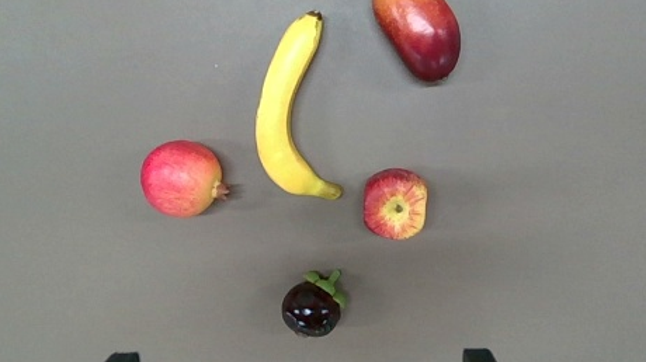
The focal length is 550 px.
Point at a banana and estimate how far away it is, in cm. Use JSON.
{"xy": [281, 157], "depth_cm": 53.9}
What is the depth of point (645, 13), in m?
0.531
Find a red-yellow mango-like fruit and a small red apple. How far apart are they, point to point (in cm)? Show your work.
Red-yellow mango-like fruit: at (414, 17), depth ≈ 49.0 cm
Small red apple: at (396, 190), depth ≈ 51.1 cm
Difference in the image plane ≈ 15.7 cm
Depth difference = 51.1 - 49.0 = 2.1 cm
Total distance = sqrt(difference in the image plane^2 + depth difference^2) = sqrt(15.7^2 + 2.1^2) = 15.8 cm
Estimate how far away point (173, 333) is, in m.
0.618
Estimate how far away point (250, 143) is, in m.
0.574
